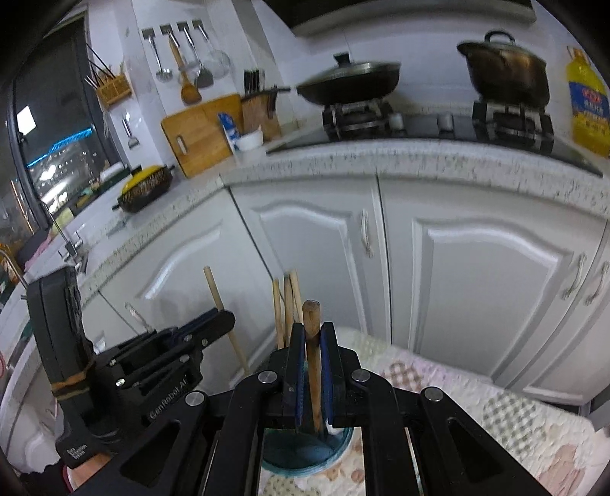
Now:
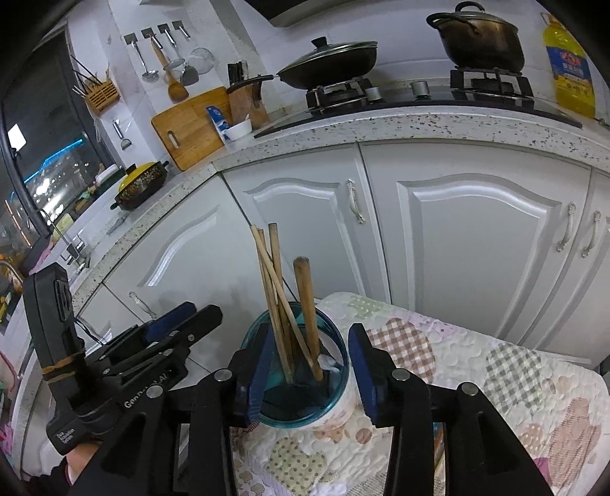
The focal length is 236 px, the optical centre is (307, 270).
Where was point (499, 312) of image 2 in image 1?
[497, 351]
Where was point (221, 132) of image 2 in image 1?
[231, 142]
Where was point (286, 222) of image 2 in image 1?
[291, 246]
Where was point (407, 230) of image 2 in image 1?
[416, 267]
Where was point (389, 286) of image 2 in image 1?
[391, 318]
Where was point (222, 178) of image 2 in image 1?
[229, 192]
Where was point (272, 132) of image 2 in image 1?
[286, 151]
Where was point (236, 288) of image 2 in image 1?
[235, 304]
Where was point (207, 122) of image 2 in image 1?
[218, 129]
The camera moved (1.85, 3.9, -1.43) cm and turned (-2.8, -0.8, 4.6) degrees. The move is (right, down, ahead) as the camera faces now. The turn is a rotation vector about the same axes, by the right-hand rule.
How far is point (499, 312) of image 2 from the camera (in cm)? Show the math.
Match in image 1: (497, 351)
Lens distortion: too large to triangulate
Estimated depth: about 44.8 cm
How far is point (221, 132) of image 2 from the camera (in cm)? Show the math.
Match in image 1: (231, 142)
Lens distortion: too large to triangulate
Estimated depth: about 79.9 cm
